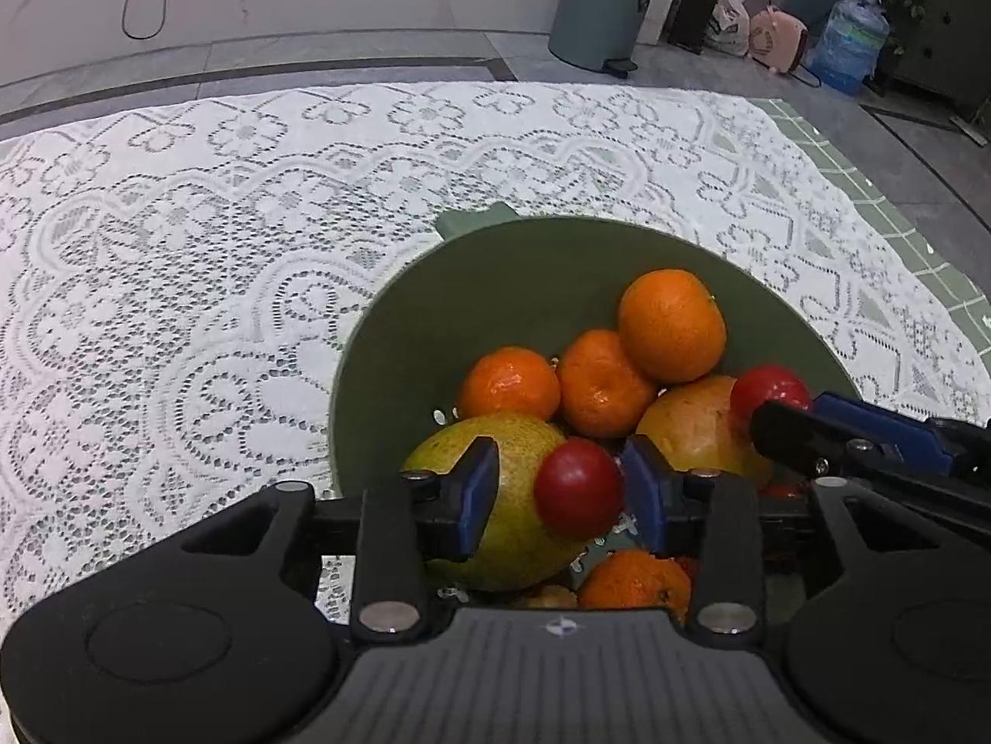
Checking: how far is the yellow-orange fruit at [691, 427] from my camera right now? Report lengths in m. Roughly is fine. approx. 0.21 metres
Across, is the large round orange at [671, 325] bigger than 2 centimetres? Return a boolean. true
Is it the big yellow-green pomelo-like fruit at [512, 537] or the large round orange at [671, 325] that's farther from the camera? the large round orange
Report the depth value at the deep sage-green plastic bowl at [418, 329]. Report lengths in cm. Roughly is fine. approx. 21 centimetres
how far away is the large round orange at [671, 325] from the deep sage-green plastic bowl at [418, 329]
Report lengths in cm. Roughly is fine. approx. 10 centimetres
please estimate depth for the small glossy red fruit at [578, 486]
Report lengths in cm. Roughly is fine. approx. 16 centimetres
